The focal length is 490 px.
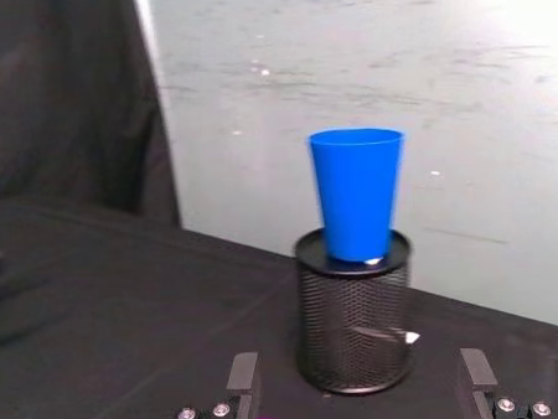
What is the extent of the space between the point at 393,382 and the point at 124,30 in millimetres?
902

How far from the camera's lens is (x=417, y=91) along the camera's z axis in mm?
690

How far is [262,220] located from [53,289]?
1.636 feet

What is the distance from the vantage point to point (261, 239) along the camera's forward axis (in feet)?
3.305

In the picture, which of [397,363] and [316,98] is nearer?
[397,363]

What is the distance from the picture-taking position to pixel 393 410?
1.063ft

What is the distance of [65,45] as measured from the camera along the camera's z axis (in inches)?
35.96

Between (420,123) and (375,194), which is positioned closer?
(375,194)

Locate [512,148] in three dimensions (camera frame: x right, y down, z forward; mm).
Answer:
(312, -82, 625)

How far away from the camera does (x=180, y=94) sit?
1033mm

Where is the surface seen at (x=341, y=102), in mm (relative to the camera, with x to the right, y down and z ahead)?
(102, -172, 779)

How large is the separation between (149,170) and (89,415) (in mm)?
801

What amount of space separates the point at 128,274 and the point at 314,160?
0.322 metres

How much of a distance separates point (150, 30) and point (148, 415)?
0.873 metres

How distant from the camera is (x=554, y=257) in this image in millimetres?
632

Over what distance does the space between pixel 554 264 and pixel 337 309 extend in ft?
1.509

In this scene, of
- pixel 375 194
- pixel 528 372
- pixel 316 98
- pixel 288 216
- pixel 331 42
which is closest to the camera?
pixel 375 194

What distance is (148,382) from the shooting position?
37.6 cm

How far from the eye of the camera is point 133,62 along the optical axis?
1.027m

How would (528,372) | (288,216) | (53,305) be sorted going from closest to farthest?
(528,372) → (53,305) → (288,216)

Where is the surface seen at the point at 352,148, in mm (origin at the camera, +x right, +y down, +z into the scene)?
(45, -37, 295)

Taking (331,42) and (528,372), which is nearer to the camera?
(528,372)

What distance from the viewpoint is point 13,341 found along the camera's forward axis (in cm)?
44.5
